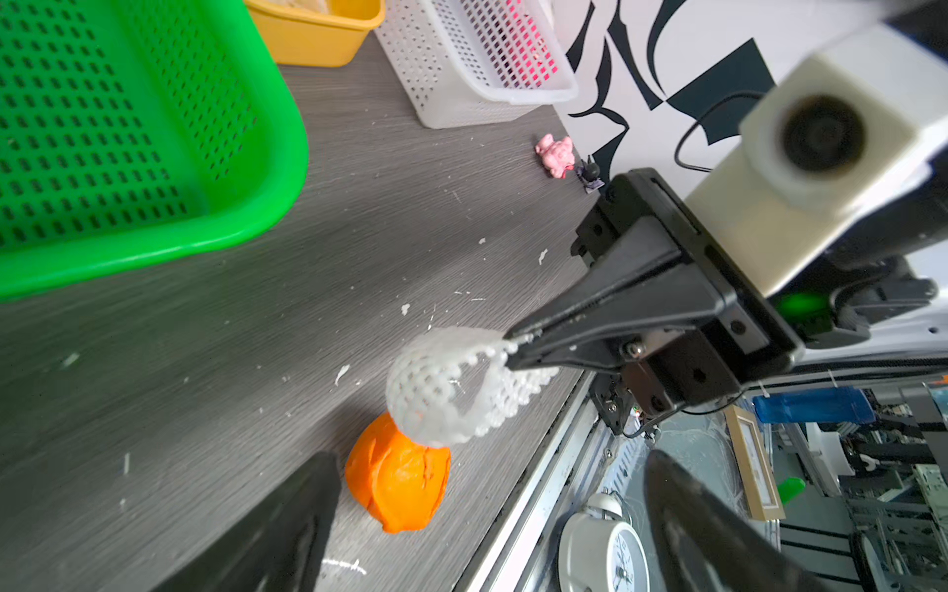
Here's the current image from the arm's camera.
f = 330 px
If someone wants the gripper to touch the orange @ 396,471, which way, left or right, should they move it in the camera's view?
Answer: left
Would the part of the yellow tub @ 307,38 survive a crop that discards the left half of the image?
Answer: no
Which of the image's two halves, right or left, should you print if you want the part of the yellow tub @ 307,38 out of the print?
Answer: right
